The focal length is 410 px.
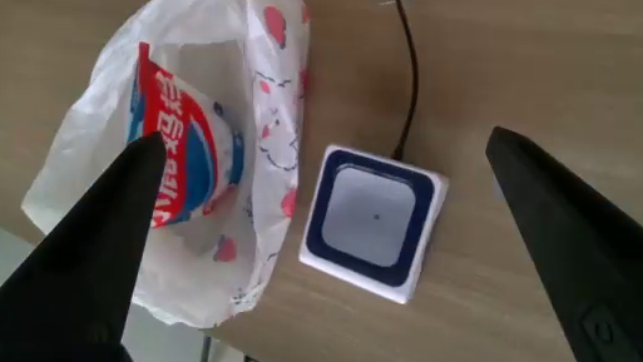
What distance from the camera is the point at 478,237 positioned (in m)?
0.351

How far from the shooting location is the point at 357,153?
1.035 ft

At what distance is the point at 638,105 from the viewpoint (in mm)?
319

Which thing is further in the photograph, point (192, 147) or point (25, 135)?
point (25, 135)

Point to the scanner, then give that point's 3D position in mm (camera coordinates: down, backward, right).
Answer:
(375, 222), at (31, -317, 41)

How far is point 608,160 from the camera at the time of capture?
0.324m

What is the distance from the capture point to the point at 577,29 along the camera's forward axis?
1.096 feet

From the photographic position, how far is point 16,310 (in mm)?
64

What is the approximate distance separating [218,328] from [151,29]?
298 mm

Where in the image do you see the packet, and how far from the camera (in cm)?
(188, 154), 36.1 cm

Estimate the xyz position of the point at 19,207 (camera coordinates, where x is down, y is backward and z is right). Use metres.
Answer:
(0.037, -0.541, -0.418)

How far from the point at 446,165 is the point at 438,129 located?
0.033 m

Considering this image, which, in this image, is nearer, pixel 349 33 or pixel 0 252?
pixel 349 33

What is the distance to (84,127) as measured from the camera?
39.6 centimetres

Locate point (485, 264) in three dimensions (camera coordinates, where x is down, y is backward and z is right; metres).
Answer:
(0.068, -0.348, 0.135)

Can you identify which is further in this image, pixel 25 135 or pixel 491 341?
pixel 25 135

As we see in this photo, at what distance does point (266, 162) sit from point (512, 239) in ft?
0.681

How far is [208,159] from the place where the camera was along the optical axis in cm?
37.9

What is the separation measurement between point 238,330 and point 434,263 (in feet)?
0.676
